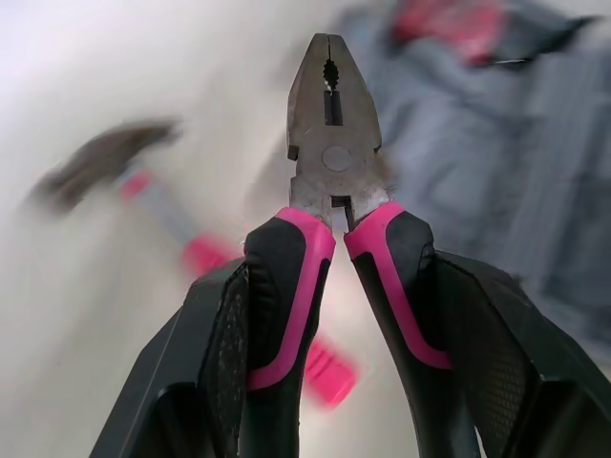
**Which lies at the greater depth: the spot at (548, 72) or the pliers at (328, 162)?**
spot at (548, 72)

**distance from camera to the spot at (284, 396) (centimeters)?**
7.6

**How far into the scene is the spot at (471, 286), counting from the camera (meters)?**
0.076

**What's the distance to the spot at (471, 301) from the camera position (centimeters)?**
7.6

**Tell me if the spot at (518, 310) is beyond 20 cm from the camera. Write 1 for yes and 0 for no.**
0

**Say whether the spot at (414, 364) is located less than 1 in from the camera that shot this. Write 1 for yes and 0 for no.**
0

